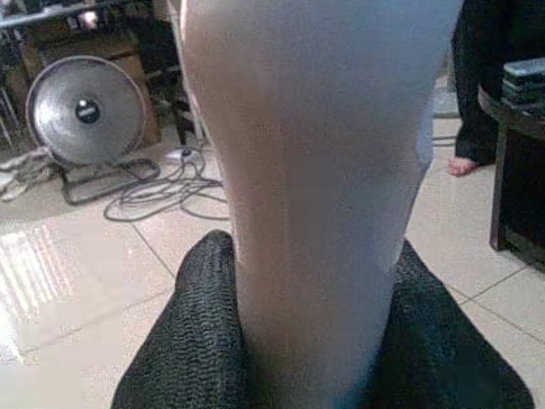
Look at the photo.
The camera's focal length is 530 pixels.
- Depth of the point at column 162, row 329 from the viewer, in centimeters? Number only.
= 7
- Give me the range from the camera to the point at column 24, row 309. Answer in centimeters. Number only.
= 143
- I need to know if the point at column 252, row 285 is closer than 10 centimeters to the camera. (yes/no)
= Yes.
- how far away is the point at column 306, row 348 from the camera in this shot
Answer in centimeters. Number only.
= 6
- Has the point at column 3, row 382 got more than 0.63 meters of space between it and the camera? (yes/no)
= Yes.
